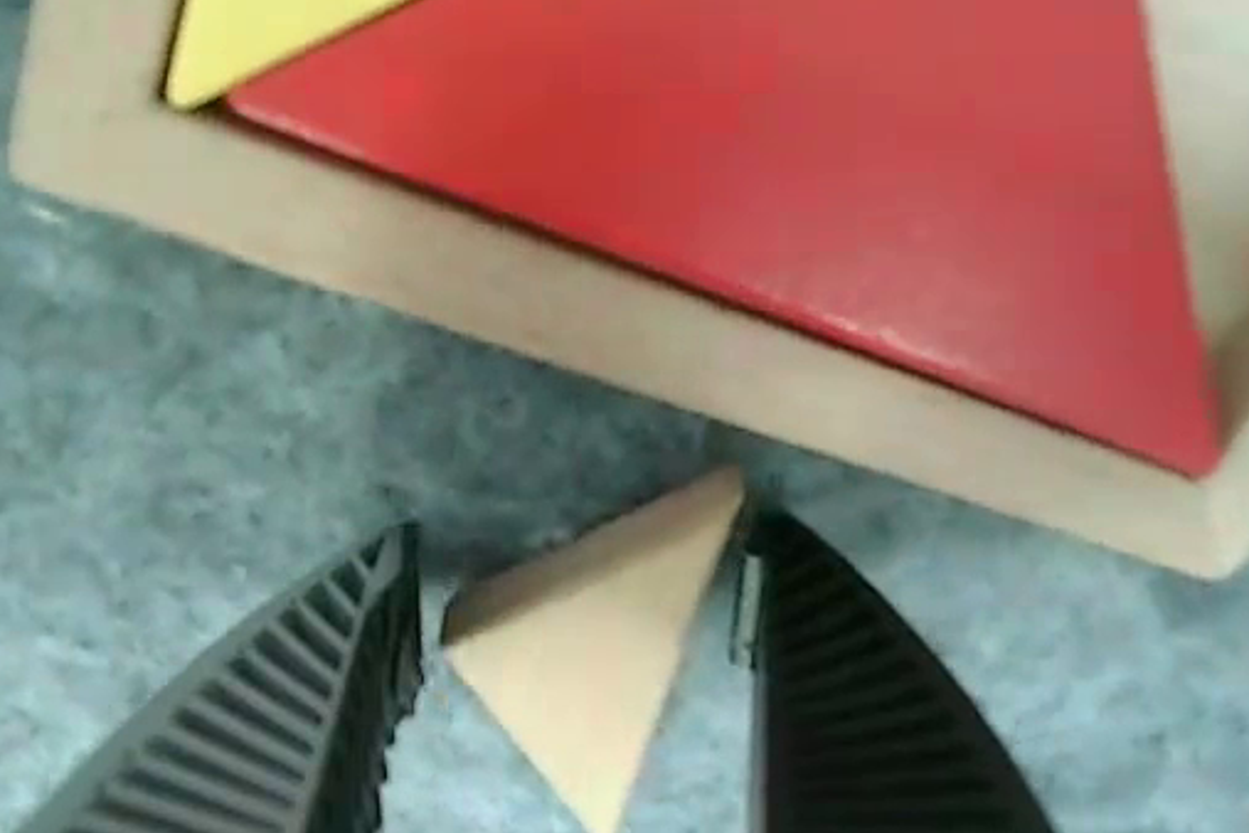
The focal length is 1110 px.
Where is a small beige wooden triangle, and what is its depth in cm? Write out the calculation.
Location: (587, 656)
Edges: (478, 582), (681, 660)
Size in the image = √((681 − 478)² + (660 − 582)²) = 217 px
True size ≈ 2.4 cm
Depth = focal length × true size / size in the image = 1110 × 2.4 / 217 = 12.3 cm
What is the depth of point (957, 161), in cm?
9.1
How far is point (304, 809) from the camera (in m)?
0.085
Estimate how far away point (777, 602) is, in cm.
10.8
